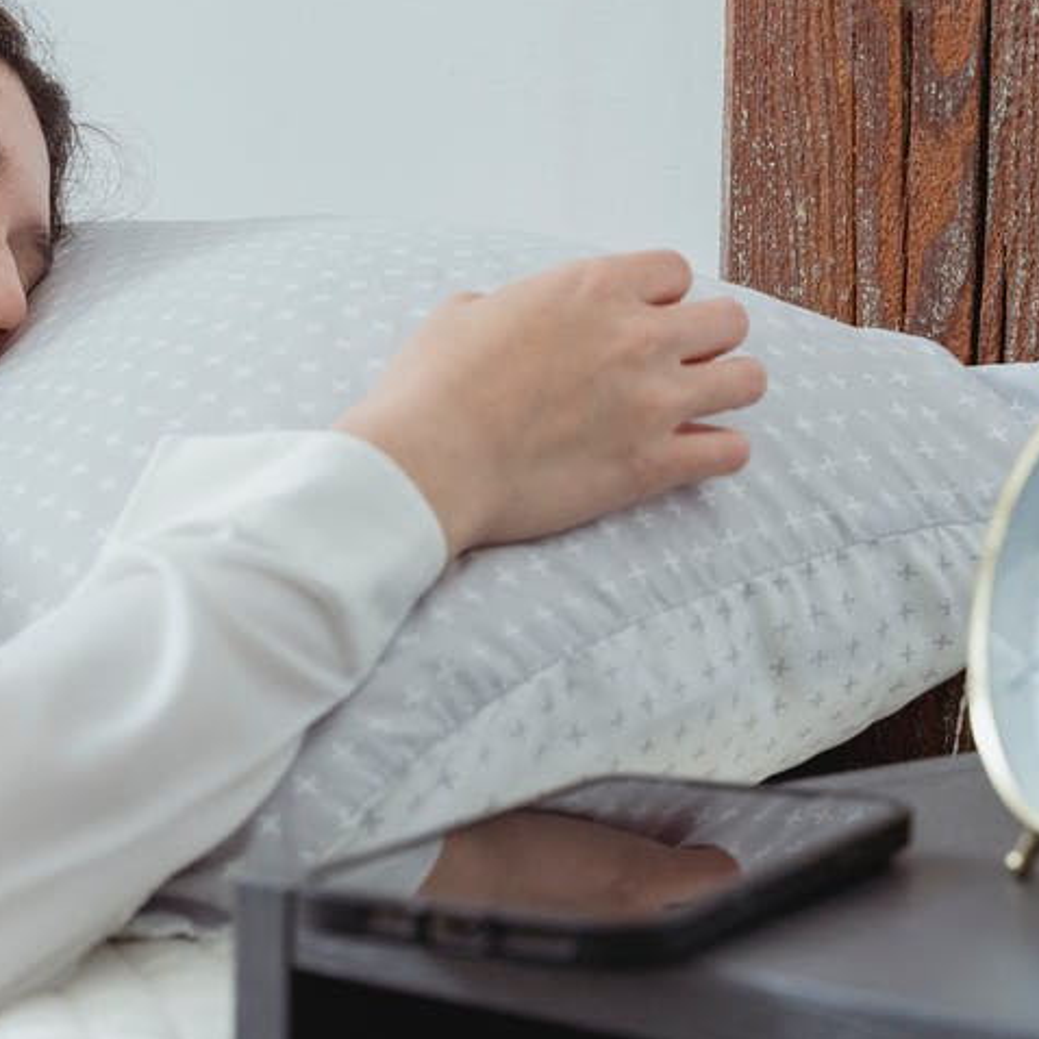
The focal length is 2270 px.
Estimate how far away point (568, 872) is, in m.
0.657
